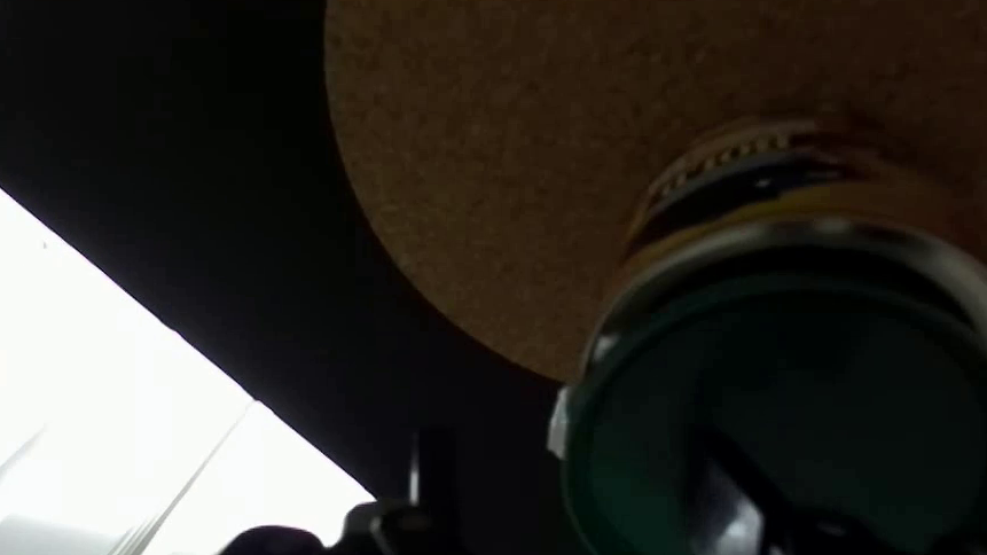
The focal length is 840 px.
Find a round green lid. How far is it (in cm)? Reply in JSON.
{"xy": [830, 370], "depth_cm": 14.1}
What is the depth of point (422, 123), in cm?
22.0
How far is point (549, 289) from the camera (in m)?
0.239
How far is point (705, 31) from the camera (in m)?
0.188
